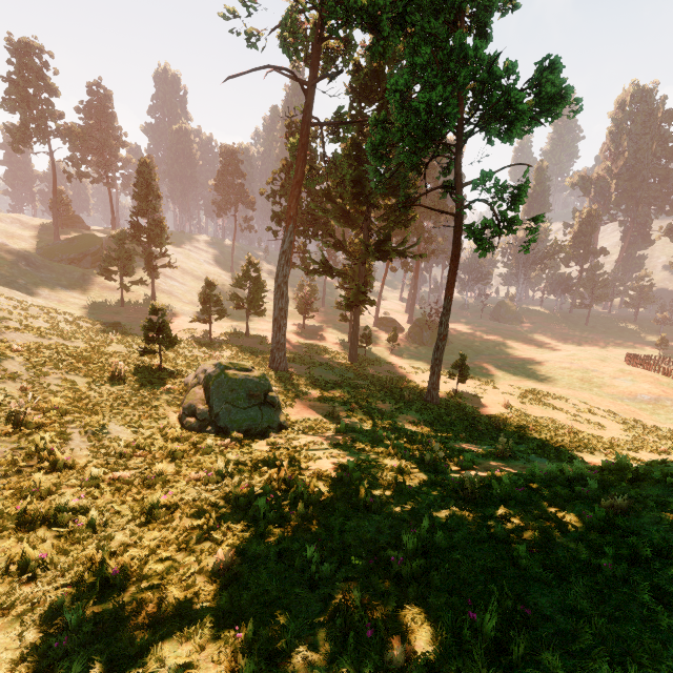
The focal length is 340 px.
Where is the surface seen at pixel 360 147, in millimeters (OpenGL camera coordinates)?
(2017, 16092, -28688)

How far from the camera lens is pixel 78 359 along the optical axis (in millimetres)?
15516

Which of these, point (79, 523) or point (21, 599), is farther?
point (79, 523)

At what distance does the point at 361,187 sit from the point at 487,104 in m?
12.3

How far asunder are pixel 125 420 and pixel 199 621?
978 cm

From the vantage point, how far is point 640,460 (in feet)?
54.6

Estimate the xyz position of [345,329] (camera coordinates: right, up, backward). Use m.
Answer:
(1.51, 1.16, -57.03)

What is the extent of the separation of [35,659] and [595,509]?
7561 mm

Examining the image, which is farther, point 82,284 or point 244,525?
point 82,284

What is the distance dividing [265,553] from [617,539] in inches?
202

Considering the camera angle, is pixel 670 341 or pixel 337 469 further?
pixel 670 341

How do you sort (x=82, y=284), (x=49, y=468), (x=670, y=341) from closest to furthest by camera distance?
(x=49, y=468)
(x=82, y=284)
(x=670, y=341)

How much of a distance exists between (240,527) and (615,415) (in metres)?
33.9

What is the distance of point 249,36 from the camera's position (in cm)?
1995

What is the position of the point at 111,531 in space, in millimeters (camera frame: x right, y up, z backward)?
(-3998, -3474, -5992)

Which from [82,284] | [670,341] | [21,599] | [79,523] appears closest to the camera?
[21,599]

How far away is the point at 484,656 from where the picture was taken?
3.44m

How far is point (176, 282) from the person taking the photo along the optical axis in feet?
175

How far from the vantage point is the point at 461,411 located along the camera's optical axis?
22.6m

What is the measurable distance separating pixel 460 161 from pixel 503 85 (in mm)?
4763

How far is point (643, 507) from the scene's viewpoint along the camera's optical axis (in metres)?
5.35

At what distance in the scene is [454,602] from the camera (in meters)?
4.19

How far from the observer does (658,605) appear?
3.52m
